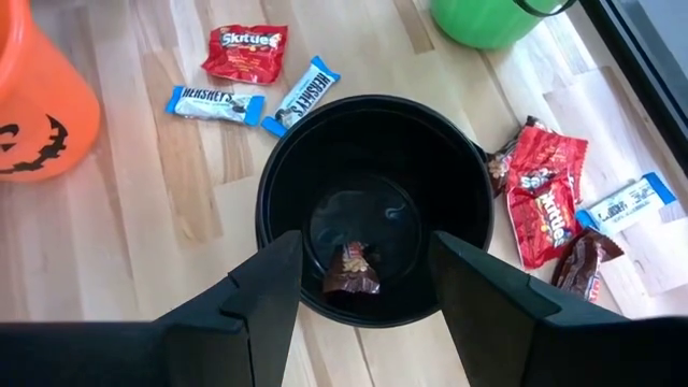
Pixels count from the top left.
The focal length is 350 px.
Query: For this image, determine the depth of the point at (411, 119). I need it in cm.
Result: 24.7 centimeters.
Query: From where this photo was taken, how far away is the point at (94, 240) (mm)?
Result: 320 millimeters.
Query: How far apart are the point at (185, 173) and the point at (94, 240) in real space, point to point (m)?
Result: 0.101 meters.
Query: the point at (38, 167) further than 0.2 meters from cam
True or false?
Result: True.
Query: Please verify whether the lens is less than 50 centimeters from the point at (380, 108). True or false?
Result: True.
